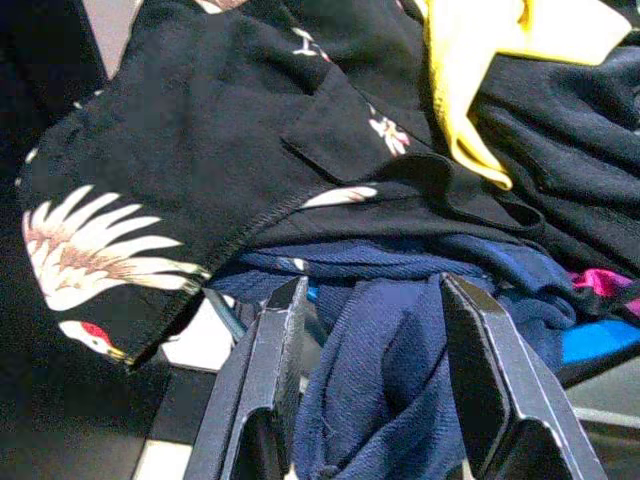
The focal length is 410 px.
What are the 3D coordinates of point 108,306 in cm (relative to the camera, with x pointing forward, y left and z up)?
(18.5, 9.8, -3.0)

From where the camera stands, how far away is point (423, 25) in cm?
23.0

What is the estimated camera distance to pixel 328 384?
0.478 ft

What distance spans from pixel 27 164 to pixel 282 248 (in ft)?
0.431

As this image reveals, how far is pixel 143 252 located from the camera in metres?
0.164

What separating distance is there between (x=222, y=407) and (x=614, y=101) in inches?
8.88

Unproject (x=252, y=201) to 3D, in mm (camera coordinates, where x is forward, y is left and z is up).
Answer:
(154, 27, 15)

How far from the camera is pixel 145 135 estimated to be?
164mm

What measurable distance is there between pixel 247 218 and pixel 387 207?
0.057 m

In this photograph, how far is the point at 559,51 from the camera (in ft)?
0.634

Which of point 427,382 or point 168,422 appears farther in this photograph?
point 168,422

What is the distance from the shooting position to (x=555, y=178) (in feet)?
0.617

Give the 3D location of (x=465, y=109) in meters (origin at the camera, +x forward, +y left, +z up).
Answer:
(0.201, -0.069, 0.064)

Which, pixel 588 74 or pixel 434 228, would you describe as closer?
pixel 434 228

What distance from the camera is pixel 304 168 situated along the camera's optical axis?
0.163 m

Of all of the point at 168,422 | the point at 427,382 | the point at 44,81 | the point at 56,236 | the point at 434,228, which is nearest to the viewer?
the point at 427,382

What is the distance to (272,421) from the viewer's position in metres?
0.069

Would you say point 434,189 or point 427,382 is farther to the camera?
point 434,189

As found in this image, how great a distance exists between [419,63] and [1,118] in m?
0.314

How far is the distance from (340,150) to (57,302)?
151 millimetres

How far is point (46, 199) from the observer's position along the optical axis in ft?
0.599

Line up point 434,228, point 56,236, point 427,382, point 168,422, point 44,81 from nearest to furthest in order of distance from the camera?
point 427,382 → point 434,228 → point 56,236 → point 44,81 → point 168,422
